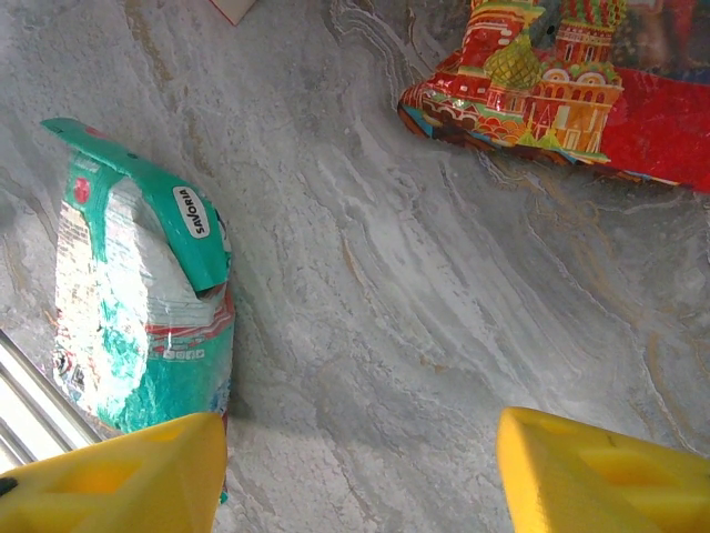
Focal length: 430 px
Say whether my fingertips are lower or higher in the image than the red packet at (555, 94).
In the image, the fingertips appear lower than the red packet at (555, 94).

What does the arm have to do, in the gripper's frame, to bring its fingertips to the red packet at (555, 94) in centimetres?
6.4 cm to the right, 6.3 cm up and 8.1 cm forward in the hand's frame.

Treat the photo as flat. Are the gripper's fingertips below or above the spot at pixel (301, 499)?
In the photo, the gripper's fingertips are above the spot at pixel (301, 499).

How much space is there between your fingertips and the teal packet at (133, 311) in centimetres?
That's about 12.4 cm.

